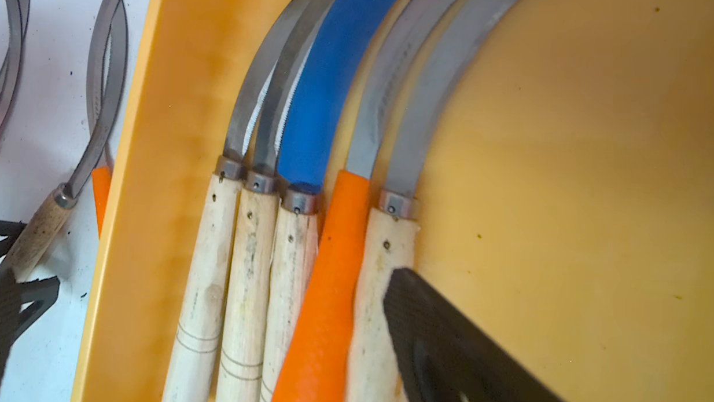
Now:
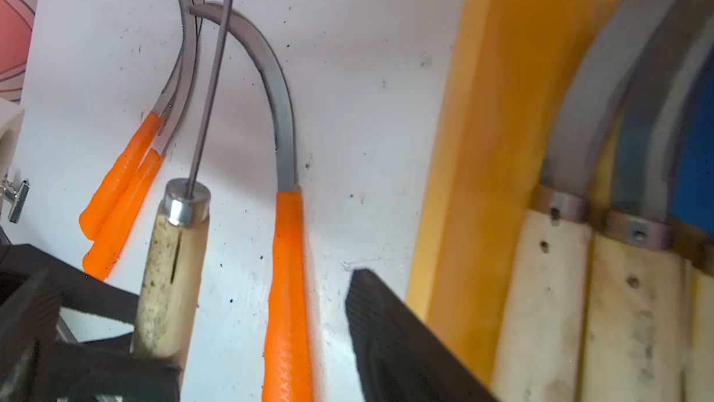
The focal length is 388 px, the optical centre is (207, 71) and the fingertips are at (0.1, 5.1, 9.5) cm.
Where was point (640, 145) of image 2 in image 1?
[267, 128]
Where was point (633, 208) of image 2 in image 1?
[261, 168]
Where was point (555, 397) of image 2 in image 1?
[210, 295]
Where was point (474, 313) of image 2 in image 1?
[174, 245]
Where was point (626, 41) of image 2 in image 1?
[270, 58]
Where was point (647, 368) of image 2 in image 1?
[251, 267]
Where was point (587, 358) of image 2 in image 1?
[231, 267]
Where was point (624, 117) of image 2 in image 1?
[264, 110]
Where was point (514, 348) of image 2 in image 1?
[193, 268]
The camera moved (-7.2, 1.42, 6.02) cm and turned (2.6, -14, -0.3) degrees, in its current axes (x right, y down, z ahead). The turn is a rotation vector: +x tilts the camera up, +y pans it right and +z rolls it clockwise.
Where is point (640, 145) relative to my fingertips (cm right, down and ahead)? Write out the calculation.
Same point in image 1: (267, 128)
Lens distortion: small
Without the rotation = (267, 128) rotated by (-2.6, 14, 0.3) degrees = (371, 152)
Disparity in x = 371 − 640 = -269 px
Pixels from centre = 371 − 207 = 164 px
Depth = (focal length × move right − pixels from centre × move ahead) ÷ disparity = (388 × (-7.2) − 164 × 6.02) ÷ (-269) = (-2793.6 − 987.28) ÷ (-269) = -3780.88 ÷ (-269) = 14.1 cm
Right of the camera ≈ 15.8 cm
Down from the camera ≈ 2.5 cm
From the fingertips = (right, down, depth) − fingertips = (15.8, 2.5, 14.1) − (0.1, 5.1, 9.5) = (15.7, -2.6, 4.6) cm
Between the fingers? no
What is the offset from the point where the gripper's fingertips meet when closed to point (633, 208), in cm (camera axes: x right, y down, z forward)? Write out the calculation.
Same point in image 1: (261, 168)
Lens distortion: small
Without the rotation = (261, 168) rotated by (-2.6, 14, 0.3) degrees = (364, 195)
Disparity in x = 364 − 633 = -269 px
Pixels from centre = 364 − 207 = 157 px
Depth = (focal length × move right − pixels from centre × move ahead) ÷ disparity = (388 × (-7.2) − 157 × 6.02) ÷ (-269) = (-2793.6 − 945.14) ÷ (-269) = -3738.74 ÷ (-269) = 13.9 cm
Right of the camera ≈ 15.4 cm
Down from the camera ≈ 4.6 cm
From the fingertips = (right, down, depth) − fingertips = (15.4, 4.6, 13.9) − (0.1, 5.1, 9.5) = (15.3, -0.5, 4.4) cm
Between the fingers? no
